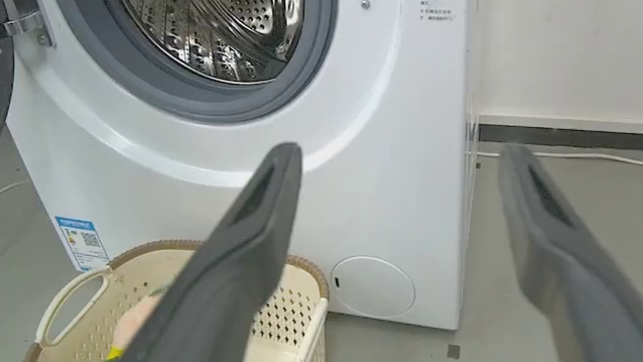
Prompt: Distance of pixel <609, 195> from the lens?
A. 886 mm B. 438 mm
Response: A.

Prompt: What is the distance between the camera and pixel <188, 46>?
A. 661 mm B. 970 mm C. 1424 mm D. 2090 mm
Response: A.

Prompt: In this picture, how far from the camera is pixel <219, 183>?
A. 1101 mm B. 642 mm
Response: B.

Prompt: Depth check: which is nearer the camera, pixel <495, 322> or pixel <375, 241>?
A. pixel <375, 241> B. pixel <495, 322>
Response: A.

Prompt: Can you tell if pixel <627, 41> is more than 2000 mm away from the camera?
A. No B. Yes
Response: A.

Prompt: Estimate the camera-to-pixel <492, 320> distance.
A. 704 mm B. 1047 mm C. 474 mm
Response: A.

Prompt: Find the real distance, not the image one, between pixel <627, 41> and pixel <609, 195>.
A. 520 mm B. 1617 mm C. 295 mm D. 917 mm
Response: C.

